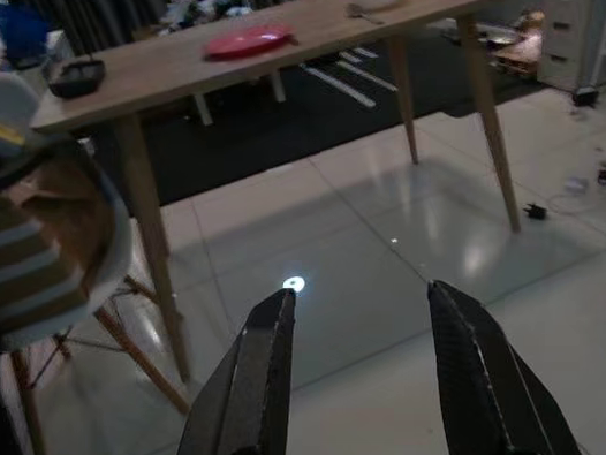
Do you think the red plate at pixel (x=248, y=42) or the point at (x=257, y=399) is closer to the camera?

point at (x=257, y=399)

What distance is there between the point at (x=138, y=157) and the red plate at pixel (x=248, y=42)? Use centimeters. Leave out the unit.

32.9

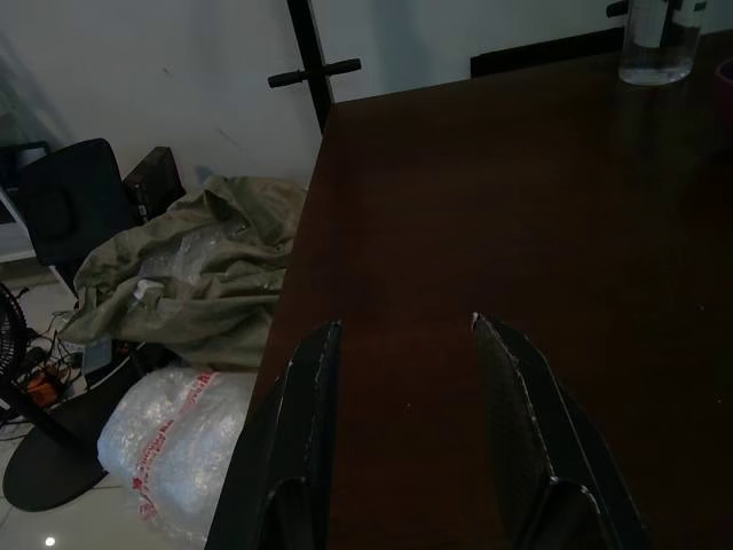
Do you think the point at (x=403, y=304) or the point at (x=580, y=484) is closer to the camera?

point at (x=580, y=484)

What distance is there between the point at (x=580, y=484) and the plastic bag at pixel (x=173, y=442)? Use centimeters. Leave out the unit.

89.1

